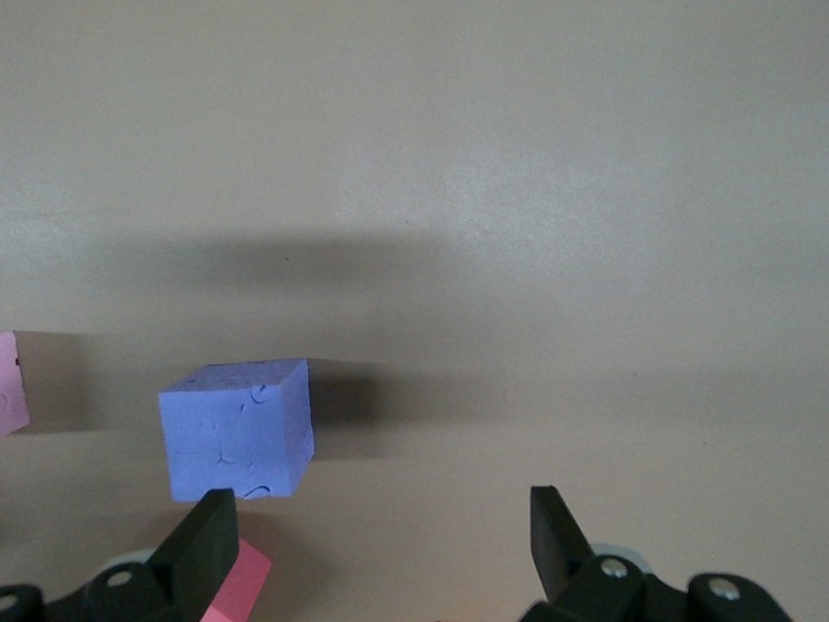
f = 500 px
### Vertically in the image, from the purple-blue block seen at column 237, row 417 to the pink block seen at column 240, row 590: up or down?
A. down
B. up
A. down

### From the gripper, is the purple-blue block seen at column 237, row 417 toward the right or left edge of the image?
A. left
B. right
A. left

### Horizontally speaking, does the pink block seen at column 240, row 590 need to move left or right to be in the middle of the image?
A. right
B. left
A. right

